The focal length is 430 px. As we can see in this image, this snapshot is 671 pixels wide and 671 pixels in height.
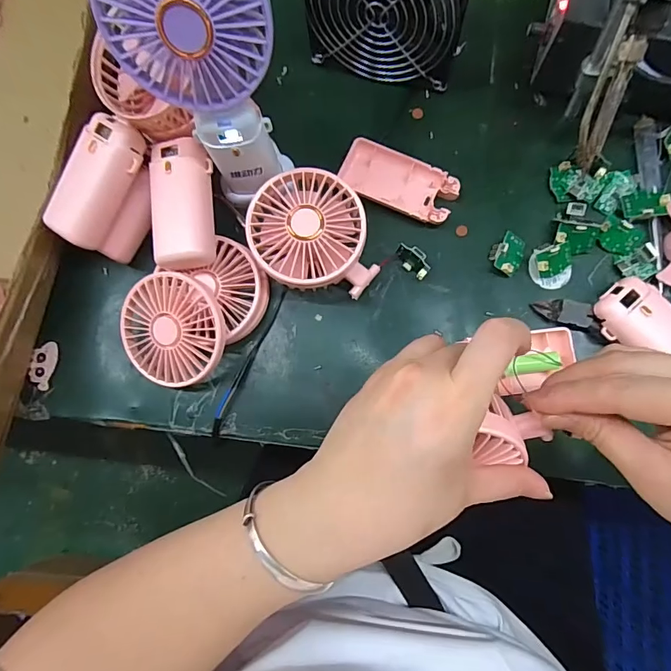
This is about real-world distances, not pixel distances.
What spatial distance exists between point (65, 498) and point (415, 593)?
115.0 centimetres

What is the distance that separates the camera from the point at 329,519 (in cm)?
19.6

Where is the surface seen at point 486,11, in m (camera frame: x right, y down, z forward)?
(0.132, -0.280, 0.381)

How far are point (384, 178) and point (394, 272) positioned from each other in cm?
8.2

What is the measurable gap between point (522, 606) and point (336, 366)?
355mm

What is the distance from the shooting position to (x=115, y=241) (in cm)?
35.1

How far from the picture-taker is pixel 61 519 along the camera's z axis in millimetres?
1138

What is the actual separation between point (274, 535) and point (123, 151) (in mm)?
283

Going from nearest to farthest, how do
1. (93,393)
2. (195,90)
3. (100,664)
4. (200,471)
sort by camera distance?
(100,664) → (195,90) → (93,393) → (200,471)

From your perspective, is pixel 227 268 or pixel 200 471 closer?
pixel 227 268

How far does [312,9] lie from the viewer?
0.335m

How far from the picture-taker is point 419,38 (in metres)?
0.336

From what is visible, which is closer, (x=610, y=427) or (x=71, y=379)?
(x=610, y=427)

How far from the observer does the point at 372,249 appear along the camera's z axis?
1.168 feet

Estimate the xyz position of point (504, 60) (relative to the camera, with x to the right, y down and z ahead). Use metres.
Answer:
(0.145, -0.233, 0.371)

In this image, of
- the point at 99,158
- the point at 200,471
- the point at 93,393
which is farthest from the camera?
the point at 200,471

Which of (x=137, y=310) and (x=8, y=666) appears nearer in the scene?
(x=8, y=666)

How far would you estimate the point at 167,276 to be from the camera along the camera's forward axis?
333 mm

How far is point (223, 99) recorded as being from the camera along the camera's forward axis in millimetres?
267

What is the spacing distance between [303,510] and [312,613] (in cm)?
14.7

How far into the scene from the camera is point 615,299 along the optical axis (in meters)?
0.312

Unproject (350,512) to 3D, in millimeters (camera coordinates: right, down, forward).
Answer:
(7, 83, 196)

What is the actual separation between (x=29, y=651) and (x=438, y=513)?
23.2 centimetres
